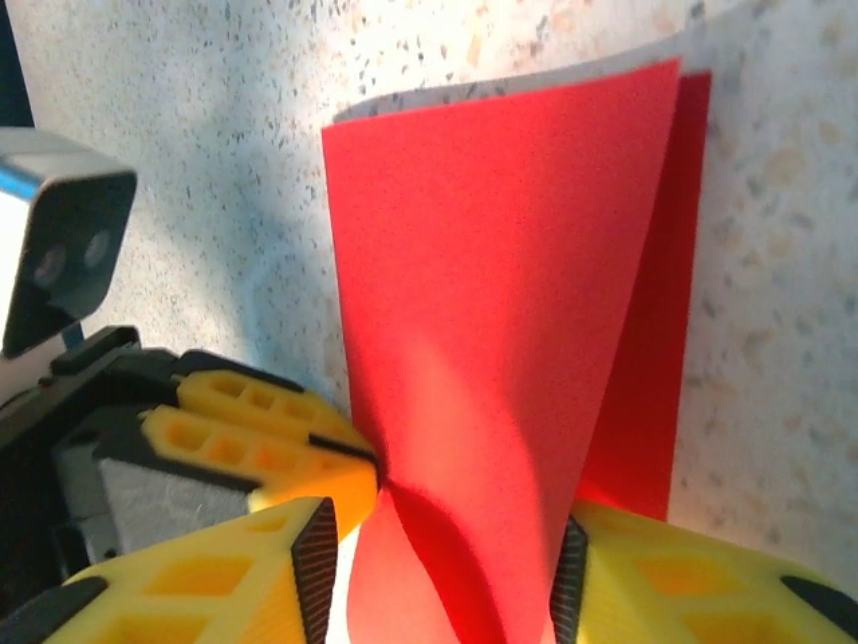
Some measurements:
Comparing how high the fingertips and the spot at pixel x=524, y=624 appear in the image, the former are higher.
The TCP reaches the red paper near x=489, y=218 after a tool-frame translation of 0.010m right, 0.046m up and 0.035m forward.
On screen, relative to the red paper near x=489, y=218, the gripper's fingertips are lower.
